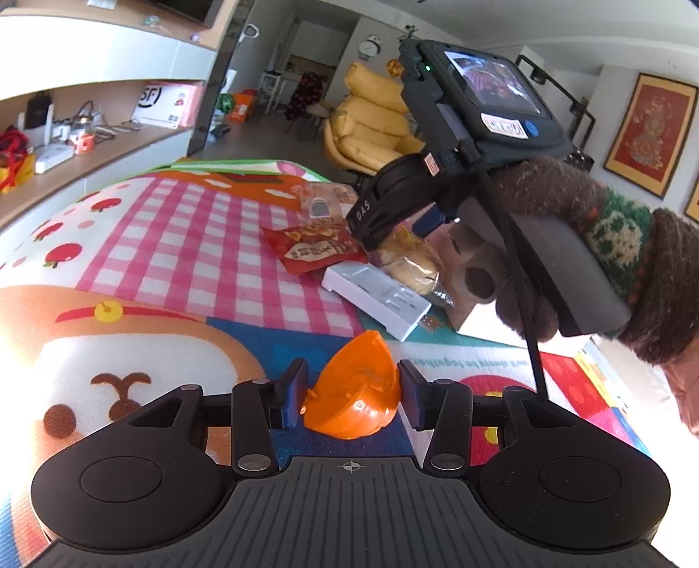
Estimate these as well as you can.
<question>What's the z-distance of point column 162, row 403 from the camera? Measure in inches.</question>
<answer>roughly 3.1 in</answer>
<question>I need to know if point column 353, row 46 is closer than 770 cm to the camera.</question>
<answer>yes</answer>
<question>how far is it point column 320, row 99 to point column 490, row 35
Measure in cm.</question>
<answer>roughly 262.1 cm</answer>
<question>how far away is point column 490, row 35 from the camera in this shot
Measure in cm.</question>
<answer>roughly 319.7 cm</answer>
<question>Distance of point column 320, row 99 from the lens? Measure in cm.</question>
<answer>roughly 350.2 cm</answer>
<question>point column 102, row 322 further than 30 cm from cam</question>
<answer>no</answer>
